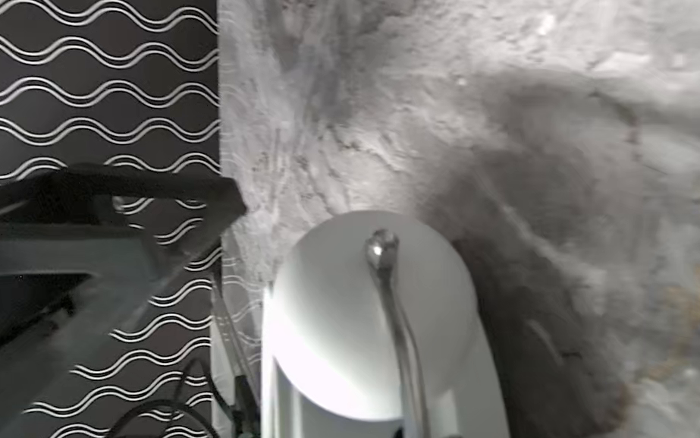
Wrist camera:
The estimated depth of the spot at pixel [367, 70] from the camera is 9.0 in.
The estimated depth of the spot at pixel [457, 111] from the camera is 6.5 in.
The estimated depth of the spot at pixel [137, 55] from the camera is 24.2 in.
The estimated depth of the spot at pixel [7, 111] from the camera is 23.3 in.
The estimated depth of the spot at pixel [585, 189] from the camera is 4.7 in.
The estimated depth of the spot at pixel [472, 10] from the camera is 6.1 in.
